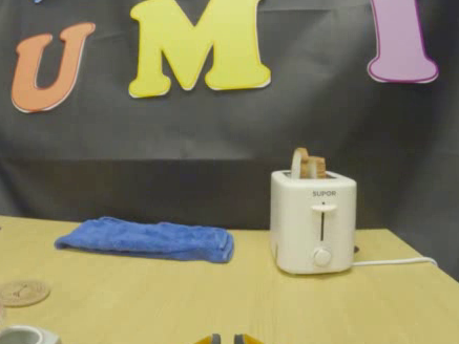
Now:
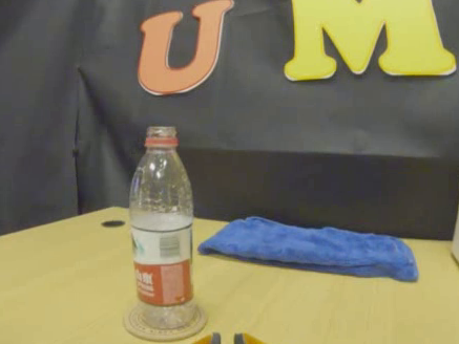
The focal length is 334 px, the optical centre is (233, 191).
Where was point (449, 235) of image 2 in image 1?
[267, 225]
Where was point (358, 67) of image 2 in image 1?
[188, 84]
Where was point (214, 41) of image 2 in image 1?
[75, 62]
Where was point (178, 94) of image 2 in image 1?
[43, 112]
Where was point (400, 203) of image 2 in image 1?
[224, 199]
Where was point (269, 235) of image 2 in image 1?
[113, 230]
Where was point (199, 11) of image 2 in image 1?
[65, 34]
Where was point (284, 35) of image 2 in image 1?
[130, 57]
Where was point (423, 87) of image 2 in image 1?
[242, 99]
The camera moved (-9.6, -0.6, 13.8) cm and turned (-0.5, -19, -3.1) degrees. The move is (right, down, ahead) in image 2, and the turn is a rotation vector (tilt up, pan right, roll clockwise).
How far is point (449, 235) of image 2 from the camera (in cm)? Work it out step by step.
In image 1: (267, 225)
Lens distortion: too large to triangulate
Depth by eye ~ 54.9 cm
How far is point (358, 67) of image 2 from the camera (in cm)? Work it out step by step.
In image 1: (188, 84)
Lens distortion: too large to triangulate
Depth by eye ~ 59.6 cm
